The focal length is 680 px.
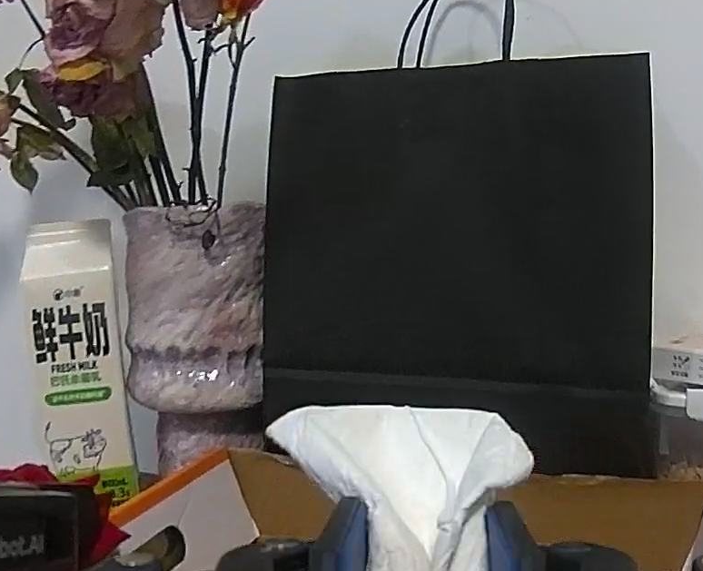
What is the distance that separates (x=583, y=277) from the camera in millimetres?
380

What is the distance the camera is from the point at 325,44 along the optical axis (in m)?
0.554

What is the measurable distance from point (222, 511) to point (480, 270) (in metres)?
0.233

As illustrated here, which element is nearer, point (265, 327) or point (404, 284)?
point (404, 284)

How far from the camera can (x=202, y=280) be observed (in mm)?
467

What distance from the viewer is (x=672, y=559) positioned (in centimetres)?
36.3

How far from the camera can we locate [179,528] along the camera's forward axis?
1.273 ft

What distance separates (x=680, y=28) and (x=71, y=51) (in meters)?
0.436

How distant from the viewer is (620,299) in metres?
0.370

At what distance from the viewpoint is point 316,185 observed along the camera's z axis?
0.448 m

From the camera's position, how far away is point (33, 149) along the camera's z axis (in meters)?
0.469

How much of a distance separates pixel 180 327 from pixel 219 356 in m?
0.035

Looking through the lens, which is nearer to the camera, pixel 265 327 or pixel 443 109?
pixel 443 109

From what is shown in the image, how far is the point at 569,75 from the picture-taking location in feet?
1.237

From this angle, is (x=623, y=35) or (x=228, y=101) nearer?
(x=623, y=35)

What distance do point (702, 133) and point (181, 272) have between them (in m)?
0.398

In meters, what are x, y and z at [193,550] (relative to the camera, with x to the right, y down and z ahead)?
(-0.102, 0.163, 0.392)

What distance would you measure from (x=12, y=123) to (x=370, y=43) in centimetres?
29.3

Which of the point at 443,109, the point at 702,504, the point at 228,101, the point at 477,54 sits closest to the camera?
the point at 702,504

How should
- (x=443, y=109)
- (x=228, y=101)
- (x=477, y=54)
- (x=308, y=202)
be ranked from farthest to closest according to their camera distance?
(x=228, y=101)
(x=477, y=54)
(x=308, y=202)
(x=443, y=109)

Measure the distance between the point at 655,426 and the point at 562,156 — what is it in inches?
6.86

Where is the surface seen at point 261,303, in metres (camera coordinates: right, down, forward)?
(-0.066, 0.013, 0.489)

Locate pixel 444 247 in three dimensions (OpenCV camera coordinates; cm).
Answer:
(5.7, -2.4, 41.7)
